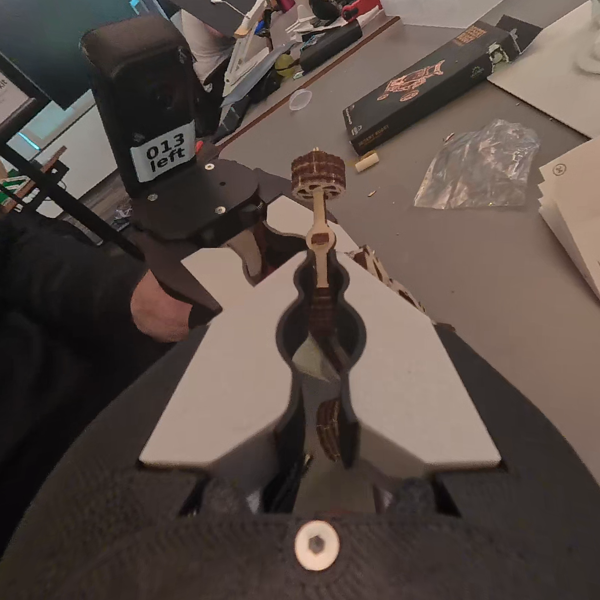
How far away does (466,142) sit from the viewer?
29.4 centimetres

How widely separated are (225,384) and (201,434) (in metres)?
0.012

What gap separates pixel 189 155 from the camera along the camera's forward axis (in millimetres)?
229

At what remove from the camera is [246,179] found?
22.3cm

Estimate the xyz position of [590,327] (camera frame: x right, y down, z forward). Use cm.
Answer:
(14.9, 1.4, 18.2)

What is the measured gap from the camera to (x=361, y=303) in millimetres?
102

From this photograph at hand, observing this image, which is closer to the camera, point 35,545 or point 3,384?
point 35,545

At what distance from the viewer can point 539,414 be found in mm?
70

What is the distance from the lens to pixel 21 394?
265 mm

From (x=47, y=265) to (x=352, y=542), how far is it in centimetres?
35.5

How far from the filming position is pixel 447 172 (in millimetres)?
304

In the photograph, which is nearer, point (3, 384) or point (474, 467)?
point (474, 467)

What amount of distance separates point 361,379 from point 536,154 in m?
0.284

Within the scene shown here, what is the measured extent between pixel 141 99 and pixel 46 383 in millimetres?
217

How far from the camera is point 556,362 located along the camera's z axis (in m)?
0.182

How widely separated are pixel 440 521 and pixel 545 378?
0.546 ft

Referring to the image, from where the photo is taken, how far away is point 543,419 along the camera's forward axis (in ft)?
0.227

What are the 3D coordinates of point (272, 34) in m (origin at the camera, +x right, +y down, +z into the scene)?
(-0.091, -0.919, 1.260)

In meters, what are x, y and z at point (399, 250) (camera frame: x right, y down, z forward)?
(0.081, -0.041, 0.295)
